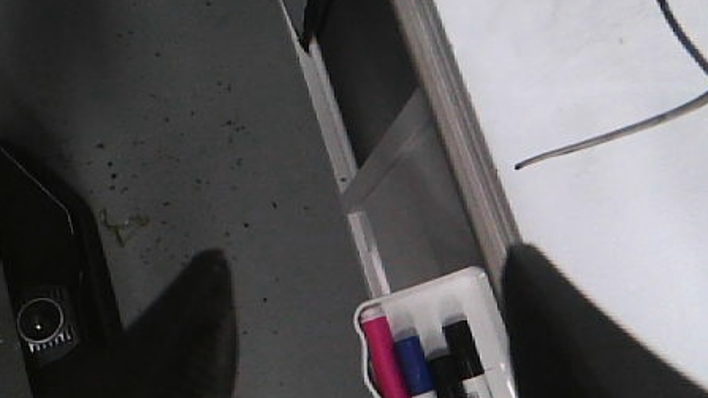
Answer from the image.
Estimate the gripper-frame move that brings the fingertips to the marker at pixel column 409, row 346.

right: 2 centimetres; down: 22 centimetres; forward: 27 centimetres

